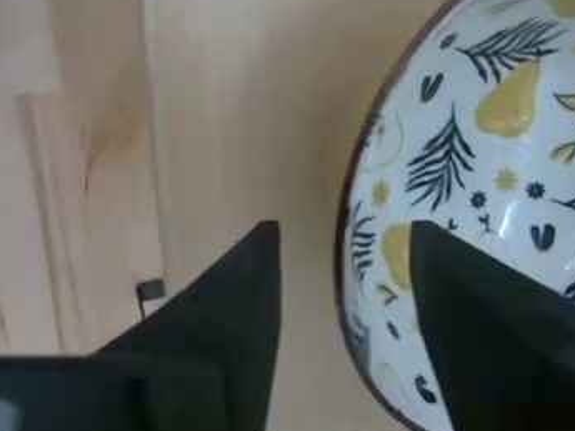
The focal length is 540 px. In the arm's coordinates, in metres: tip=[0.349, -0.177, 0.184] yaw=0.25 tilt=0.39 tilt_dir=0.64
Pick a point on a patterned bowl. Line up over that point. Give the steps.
Patterned bowl: at (555, 133)
Going straight down, the gripper lands at: (272, 177)
Error right in the image ≈ 0.081 m
Error up in the image ≈ 0.010 m
Image right, in the arm's axes = (cos(yaw), sin(yaw)) = (cos(0.25), sin(0.25)) = (0.969, 0.247)
Image up, in the arm's axes = (-sin(yaw), cos(yaw)) = (-0.247, 0.969)
Move = error right · image right + error up · image up = 0.081 · (0.969, 0.247) + 0.010 · (-0.247, 0.969) = (0.076, 0.030) m
Goal = tip + move = (0.349, -0.177) + (0.076, 0.030) = (0.425, -0.147) m
Distance to move = √(0.076² + 0.030²) = 0.082 m
Lined up before moving (within 0.02 m)? 0.082 ≥ 0.02, so no
